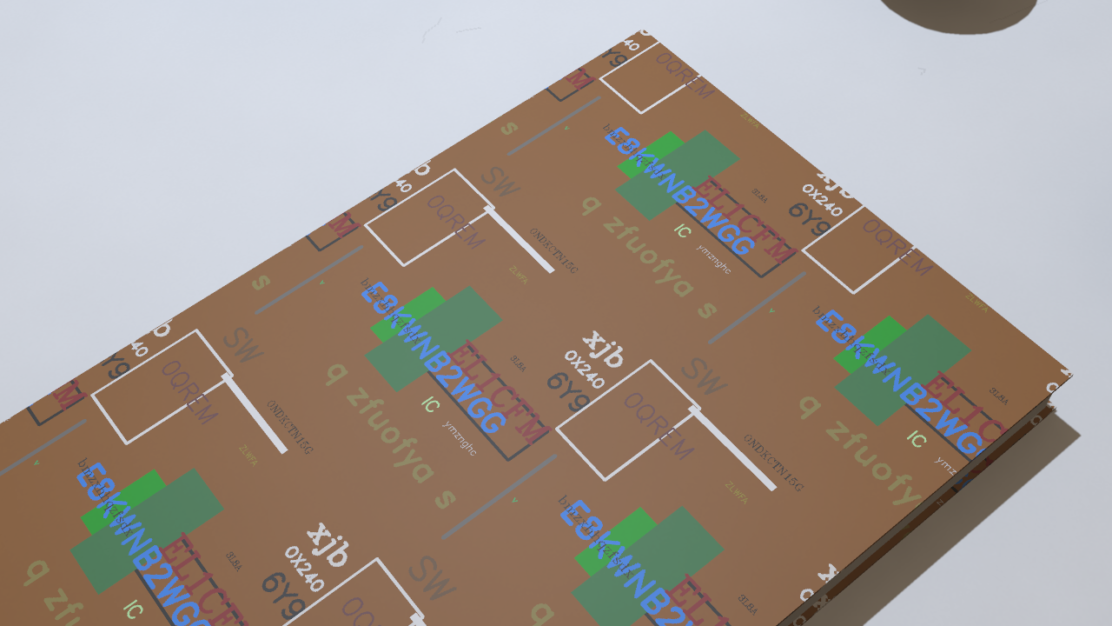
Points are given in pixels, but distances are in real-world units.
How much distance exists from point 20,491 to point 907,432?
0.601ft

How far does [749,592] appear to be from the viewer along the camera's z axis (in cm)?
25.5

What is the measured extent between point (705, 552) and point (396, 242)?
0.103 metres

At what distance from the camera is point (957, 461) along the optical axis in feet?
0.881

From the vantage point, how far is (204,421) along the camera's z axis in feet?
0.925

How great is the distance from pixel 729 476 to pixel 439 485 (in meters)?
0.059

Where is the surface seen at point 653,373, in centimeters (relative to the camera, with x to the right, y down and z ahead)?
(2.1, 1.3, 28.4)

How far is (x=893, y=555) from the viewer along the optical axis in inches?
10.75

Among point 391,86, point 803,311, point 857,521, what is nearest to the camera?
point 857,521

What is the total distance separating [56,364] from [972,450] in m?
0.206

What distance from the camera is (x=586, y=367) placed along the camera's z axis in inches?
11.23

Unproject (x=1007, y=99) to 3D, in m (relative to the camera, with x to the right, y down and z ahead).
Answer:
(0.117, -0.055, 0.343)

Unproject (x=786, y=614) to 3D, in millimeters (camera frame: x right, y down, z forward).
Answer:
(44, 57, 252)

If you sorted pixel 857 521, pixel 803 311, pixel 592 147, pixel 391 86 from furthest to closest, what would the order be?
1. pixel 391 86
2. pixel 592 147
3. pixel 803 311
4. pixel 857 521

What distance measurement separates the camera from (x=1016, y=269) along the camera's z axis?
1.025 feet

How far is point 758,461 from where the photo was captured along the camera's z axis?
0.271 meters

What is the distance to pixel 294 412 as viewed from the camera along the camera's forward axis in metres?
0.282

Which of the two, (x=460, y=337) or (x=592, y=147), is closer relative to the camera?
(x=460, y=337)

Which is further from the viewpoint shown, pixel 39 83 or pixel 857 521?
pixel 39 83

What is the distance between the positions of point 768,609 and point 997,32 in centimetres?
18.5

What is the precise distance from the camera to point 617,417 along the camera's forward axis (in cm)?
27.8

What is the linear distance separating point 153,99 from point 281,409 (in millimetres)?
119
